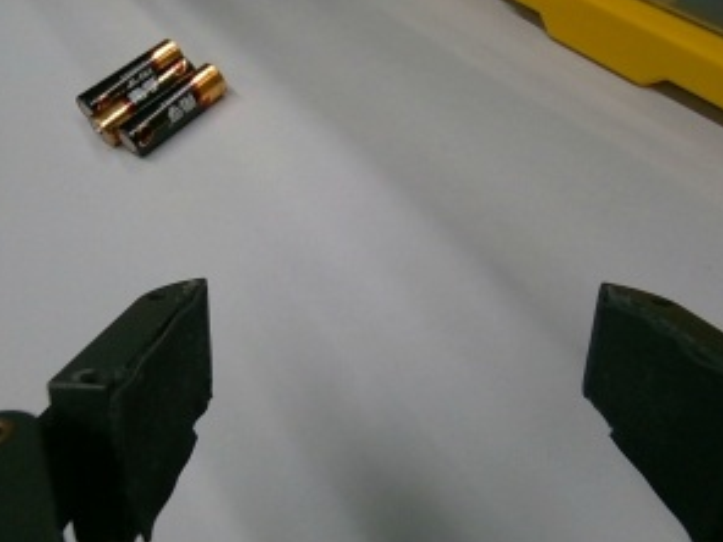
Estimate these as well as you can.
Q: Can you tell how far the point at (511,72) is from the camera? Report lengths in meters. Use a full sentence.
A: The point at (511,72) sits 0.233 meters from the camera.
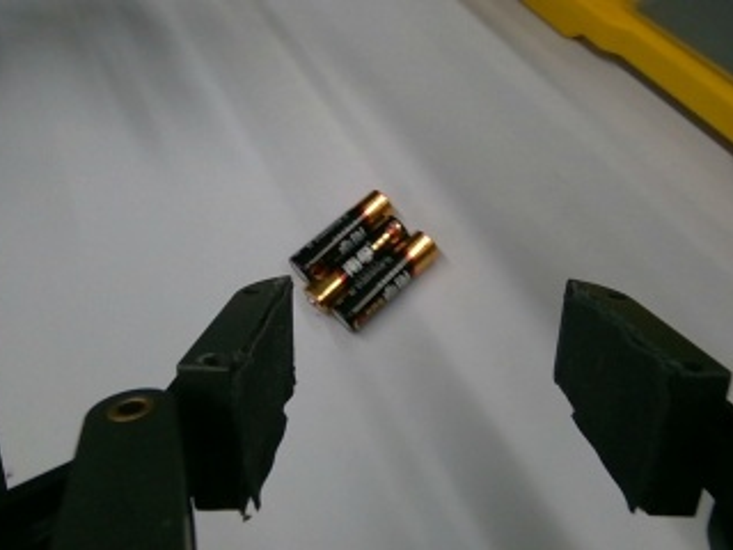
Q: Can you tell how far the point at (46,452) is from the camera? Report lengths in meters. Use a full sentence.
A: The point at (46,452) sits 0.196 meters from the camera.
